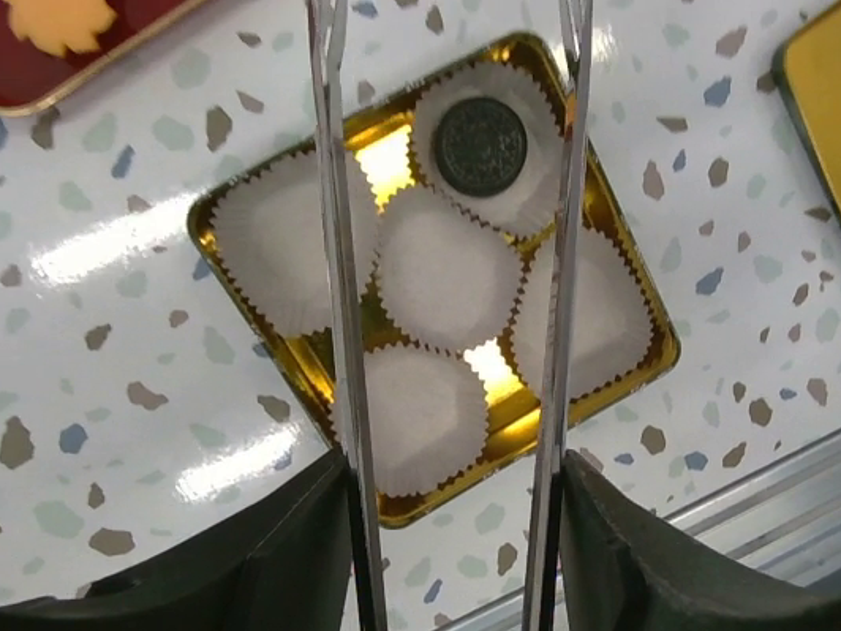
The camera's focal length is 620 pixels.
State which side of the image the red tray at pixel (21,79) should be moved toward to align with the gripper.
right
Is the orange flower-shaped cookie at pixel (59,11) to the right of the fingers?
no
